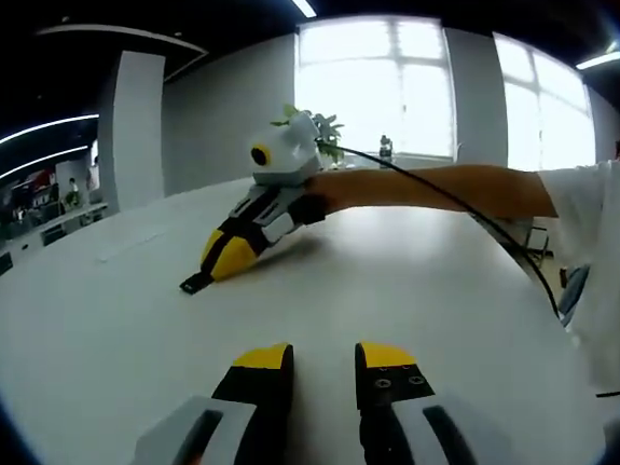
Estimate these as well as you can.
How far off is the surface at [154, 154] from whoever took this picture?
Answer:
Roughly 2.246 metres.
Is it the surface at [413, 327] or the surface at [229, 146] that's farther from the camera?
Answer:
The surface at [229, 146].
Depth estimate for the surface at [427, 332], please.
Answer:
Roughly 0.134 metres.
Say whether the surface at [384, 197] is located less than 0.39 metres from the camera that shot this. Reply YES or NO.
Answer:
YES.
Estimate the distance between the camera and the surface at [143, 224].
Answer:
Roughly 0.465 metres.
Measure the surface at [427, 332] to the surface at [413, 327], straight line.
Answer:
Roughly 0.011 metres.
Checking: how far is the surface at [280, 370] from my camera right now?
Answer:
Roughly 0.082 metres.
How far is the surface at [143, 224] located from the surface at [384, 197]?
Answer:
Roughly 0.548 metres.
